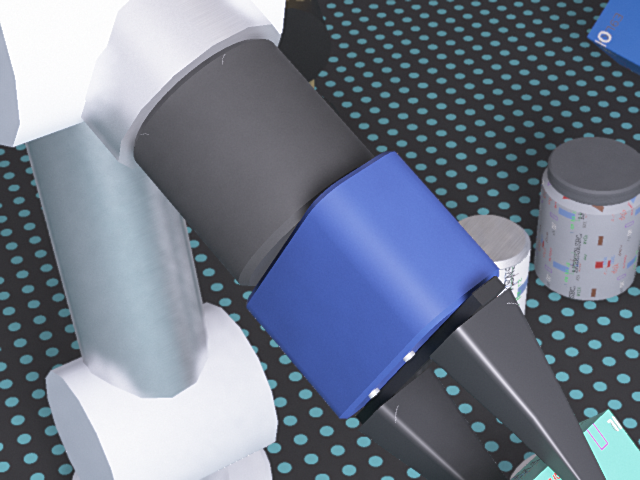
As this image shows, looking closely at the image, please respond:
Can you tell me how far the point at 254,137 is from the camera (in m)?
0.52

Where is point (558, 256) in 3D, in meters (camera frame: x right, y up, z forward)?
(0.200, -0.014, 1.148)

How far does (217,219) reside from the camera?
52.3 centimetres

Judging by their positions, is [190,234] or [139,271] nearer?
[139,271]

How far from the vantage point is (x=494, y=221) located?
1062mm

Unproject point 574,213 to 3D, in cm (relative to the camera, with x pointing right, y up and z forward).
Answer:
(20.6, 2.1, 111.2)

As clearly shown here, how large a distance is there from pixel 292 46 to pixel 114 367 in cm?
45.8

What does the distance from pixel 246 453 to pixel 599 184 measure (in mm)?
376

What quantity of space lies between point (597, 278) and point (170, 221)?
44.5 cm

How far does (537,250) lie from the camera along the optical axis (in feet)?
3.87

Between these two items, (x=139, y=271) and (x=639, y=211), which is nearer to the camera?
(x=139, y=271)

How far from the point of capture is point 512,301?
502 millimetres

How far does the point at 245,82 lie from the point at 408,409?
0.473 feet

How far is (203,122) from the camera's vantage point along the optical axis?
51.8cm

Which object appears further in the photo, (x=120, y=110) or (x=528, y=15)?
(x=528, y=15)

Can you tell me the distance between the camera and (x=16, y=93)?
51.6 centimetres

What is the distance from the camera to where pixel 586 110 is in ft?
4.58
